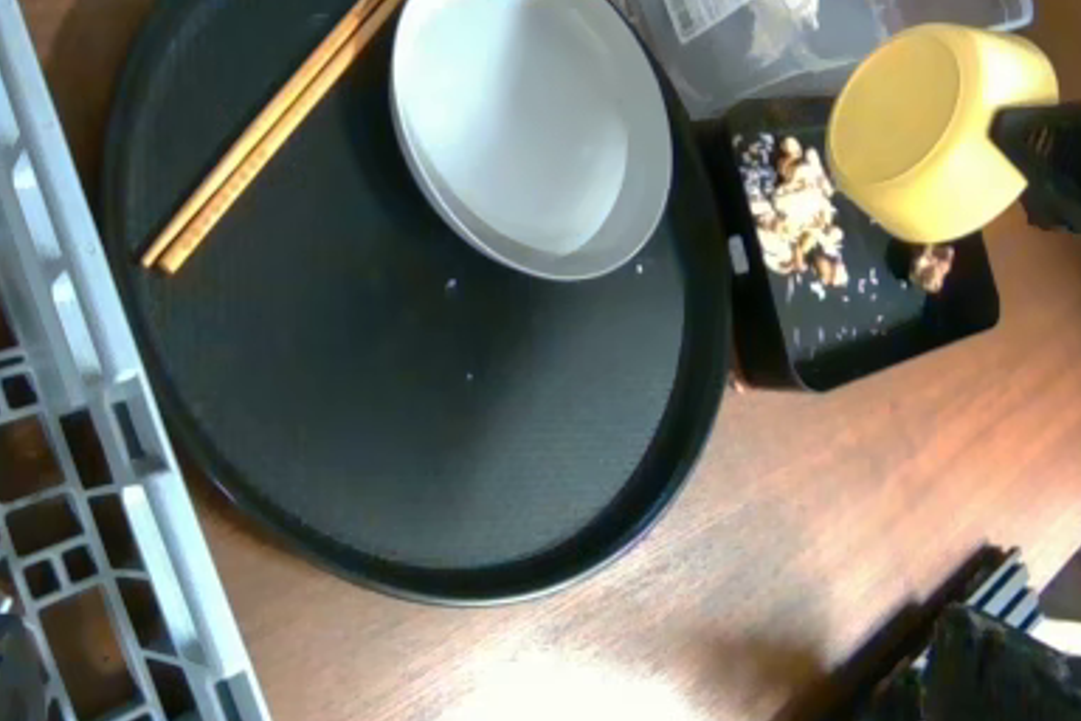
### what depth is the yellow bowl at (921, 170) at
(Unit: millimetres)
449 mm

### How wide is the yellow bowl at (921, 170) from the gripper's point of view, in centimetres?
8.7 cm

